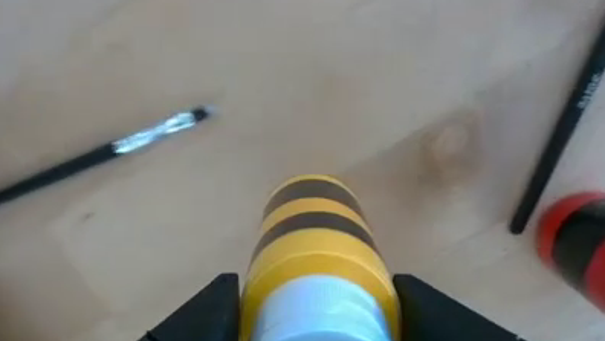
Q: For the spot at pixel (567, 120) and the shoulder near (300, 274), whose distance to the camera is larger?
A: The spot at pixel (567, 120)
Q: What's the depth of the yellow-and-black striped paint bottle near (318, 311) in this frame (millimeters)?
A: 79 mm
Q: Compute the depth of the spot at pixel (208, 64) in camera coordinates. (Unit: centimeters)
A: 17.8 cm
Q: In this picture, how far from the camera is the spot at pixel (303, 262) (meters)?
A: 0.096 m
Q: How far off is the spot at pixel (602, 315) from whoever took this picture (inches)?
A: 7.7 in
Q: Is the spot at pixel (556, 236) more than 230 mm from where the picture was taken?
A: No
